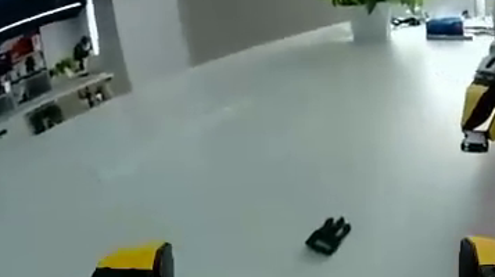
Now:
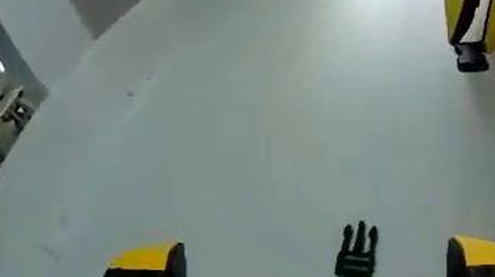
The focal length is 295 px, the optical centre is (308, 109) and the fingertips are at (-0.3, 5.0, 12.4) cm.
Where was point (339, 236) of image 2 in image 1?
[320, 223]
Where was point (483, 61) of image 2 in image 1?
[486, 146]
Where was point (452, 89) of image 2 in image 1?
[464, 165]
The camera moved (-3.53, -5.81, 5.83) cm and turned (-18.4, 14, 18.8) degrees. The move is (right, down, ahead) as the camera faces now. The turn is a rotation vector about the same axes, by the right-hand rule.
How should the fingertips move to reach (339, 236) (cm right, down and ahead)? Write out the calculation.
Same point in image 1: (320, 223)
Lens distortion: small
Corrected for the turn = (320, 223) rotated by (18.4, -14, -18.8) degrees = (269, 127)
Shift in y = 127 − 236 = -109 px
Pixels from centre = 127 − 109 = 18 px
Depth = (focal length × move down − pixels from centre × move ahead) / shift = (295 × (-5.81) − 18 × 5.83) / (-109) = (-1713.95 − 104.94) / (-109) = -1818.89 / (-109) = 16.7 cm
Right of the camera ≈ 1.9 cm
Down from the camera ≈ 7.8 cm
Offset = (right, down, depth) − fingertips = (1.9, 7.8, 16.7) − (-0.3, 5.0, 12.4) = (2.2, 2.8, 4.3) cm
Would closing now pinch that exact spot? no
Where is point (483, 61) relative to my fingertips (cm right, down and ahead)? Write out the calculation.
Same point in image 1: (486, 146)
Lens distortion: noticeable, but triangulation still works here
Corrected for the turn = (486, 146) rotated by (18.4, -14, -18.8) degrees = (391, 8)
Shift in x = 391 − 483 = -92 px
Pixels from centre = 391 − 308 = 83 px
Depth = (focal length × move right − pixels from centre × move ahead) / shift = (295 × (-3.53) − 83 × 5.83) / (-92) = (-1041.35 − 483.89) / (-92) = -1525.24 / (-92) = 16.6 cm
Right of the camera ≈ 11.4 cm
Down from the camera ≈ -3.1 cm
Offset = (right, down, depth) − fingertips = (11.4, -3.1, 16.6) − (-0.3, 5.0, 12.4) = (11.7, -8.1, 4.2) cm
Would closing now pinch that exact spot? no
